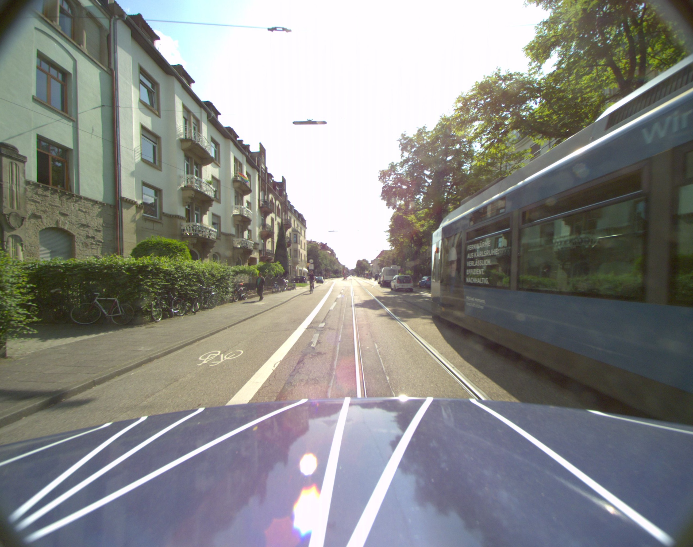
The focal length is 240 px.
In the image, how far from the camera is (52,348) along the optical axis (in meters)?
5.59

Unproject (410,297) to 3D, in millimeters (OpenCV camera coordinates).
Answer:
(4301, 1450, 16770)

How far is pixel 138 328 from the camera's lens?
24.6 feet

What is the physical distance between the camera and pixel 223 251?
24.0 meters

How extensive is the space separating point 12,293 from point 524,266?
8.75 metres

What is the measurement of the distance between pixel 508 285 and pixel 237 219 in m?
26.3

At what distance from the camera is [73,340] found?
6210 mm

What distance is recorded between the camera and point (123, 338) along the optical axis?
6.49m

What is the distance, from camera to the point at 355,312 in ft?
34.9

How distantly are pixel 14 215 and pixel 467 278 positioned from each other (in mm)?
13382

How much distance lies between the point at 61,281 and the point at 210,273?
4345 mm

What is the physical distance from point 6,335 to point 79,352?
1099mm

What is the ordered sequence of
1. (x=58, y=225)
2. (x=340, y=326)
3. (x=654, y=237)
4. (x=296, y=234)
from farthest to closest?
(x=296, y=234) → (x=58, y=225) → (x=340, y=326) → (x=654, y=237)

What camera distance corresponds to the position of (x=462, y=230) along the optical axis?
561 centimetres

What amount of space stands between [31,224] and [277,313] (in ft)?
33.0

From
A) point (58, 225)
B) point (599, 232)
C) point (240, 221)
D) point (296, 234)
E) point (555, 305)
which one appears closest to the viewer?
point (555, 305)

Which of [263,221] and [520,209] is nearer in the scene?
[520,209]

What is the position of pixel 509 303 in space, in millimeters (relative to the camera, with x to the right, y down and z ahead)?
(2576, 429, 3866)

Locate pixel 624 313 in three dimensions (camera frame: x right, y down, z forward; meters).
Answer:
(2.75, 0.37, 2.43)

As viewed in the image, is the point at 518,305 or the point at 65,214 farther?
the point at 65,214

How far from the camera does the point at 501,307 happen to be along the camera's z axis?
408cm

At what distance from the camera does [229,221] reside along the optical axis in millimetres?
24740

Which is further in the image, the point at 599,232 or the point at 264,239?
the point at 264,239
